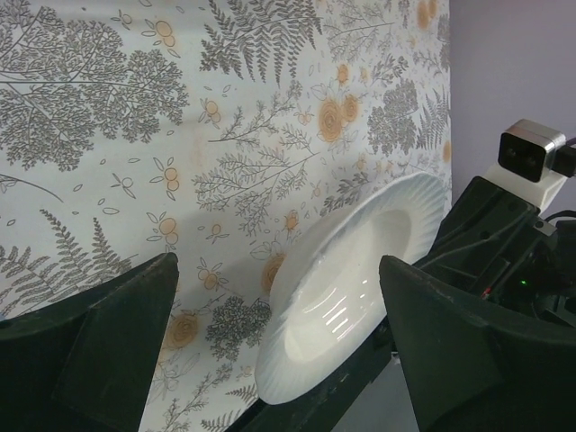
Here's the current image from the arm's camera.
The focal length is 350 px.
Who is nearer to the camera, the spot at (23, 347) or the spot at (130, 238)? spot at (23, 347)
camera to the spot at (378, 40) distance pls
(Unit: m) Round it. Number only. 0.43
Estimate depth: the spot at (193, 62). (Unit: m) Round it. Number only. 0.25
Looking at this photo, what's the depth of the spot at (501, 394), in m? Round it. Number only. 0.07
